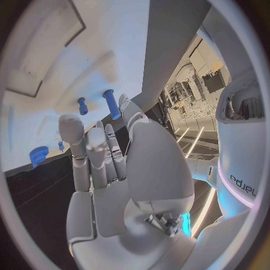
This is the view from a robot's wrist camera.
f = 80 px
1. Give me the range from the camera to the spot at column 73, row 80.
Looks like 6.5 centimetres.
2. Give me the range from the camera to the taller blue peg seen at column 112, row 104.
Looks like 12.4 centimetres.
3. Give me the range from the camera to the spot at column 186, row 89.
Looks like 232.5 centimetres.
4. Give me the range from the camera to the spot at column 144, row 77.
Looks like 16.3 centimetres.
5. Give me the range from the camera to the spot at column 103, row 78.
Looks like 9.7 centimetres.
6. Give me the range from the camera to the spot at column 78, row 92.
Looks like 8.6 centimetres.
